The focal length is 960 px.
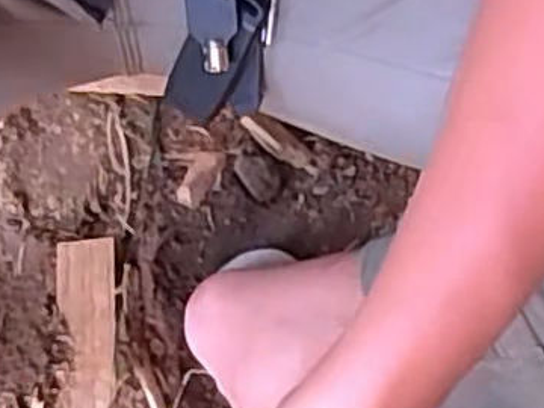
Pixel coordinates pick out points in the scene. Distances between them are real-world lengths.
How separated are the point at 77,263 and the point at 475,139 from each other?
1.172 feet

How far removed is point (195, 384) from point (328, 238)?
13.3 centimetres

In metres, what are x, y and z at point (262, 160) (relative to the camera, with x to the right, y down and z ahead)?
(-0.007, -0.029, 0.643)

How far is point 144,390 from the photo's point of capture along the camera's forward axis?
22.85 inches

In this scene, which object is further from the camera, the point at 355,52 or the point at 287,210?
the point at 287,210

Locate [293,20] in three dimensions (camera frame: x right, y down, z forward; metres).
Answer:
(0.009, -0.078, 0.409)

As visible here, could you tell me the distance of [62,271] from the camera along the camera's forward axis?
23.81 inches

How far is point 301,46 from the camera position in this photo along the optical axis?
1.358ft

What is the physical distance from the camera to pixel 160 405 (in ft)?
1.91

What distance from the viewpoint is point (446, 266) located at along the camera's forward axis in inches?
12.09

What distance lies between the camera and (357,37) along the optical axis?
401 mm

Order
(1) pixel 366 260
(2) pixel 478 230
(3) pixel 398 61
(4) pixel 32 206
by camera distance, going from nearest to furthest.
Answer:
(2) pixel 478 230 → (3) pixel 398 61 → (1) pixel 366 260 → (4) pixel 32 206

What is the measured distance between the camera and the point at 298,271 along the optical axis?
527 millimetres

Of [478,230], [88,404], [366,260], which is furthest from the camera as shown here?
[88,404]

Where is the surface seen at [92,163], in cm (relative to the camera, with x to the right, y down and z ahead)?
(-12.3, -2.7, 64.9)

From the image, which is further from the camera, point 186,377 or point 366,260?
point 186,377

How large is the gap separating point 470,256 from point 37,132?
1.374ft

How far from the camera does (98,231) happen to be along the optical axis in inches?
25.17

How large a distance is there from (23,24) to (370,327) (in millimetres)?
206

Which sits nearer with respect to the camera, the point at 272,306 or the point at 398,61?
the point at 398,61

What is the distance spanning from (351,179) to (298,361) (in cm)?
17.7

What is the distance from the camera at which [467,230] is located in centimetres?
30.6
